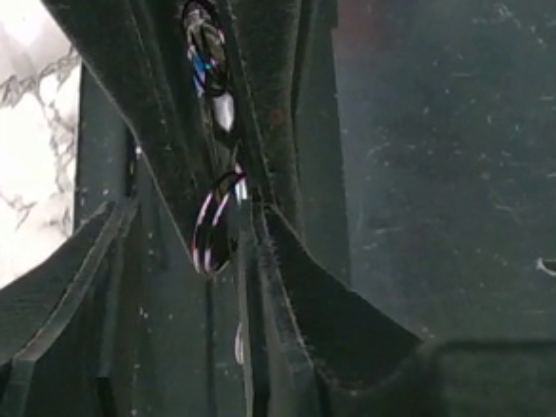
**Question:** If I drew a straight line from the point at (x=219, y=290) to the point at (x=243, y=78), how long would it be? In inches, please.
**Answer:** 11.2in.

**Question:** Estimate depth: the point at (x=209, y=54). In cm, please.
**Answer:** 14.7cm.

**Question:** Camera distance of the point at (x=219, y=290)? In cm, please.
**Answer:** 40.9cm.

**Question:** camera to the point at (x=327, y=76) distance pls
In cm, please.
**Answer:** 45.3cm.

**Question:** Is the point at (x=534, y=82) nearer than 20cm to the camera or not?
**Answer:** No.

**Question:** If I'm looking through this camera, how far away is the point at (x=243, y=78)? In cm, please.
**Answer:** 13.4cm.

